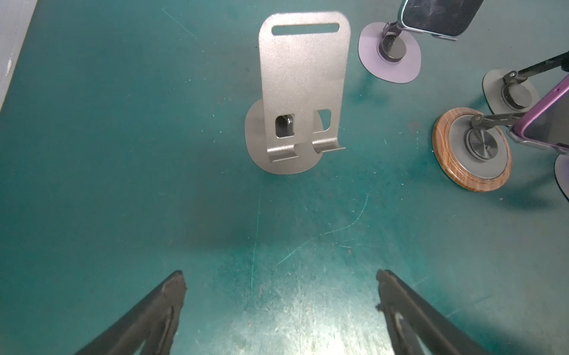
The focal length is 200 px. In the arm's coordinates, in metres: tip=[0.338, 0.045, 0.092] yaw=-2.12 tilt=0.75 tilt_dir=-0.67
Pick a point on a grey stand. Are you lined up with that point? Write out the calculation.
Grey stand: pixel (287, 138)
Going straight down, the gripper lands at: (268, 262)
Error right in the image: about 0.010 m
Error up in the image: about 0.086 m
Image right, in the arm's axes = (cos(yaw), sin(yaw)) = (cos(-2.12), sin(-2.12)) = (-0.522, -0.853)
Image up, in the arm's axes = (-sin(yaw), cos(yaw)) = (0.853, -0.522)
Move = error right * image right + error up * image up = 0.010 * (-0.522, -0.853) + 0.086 * (0.853, -0.522) = (0.068, -0.053) m
Goal = tip + move = (0.338, 0.045) + (0.068, -0.053) = (0.406, -0.008) m
Length of the move = sqrt(0.068^2 + (-0.053)^2) = 0.086 m
Lined up (within 0.02 m)? 0.086 >= 0.02, so no
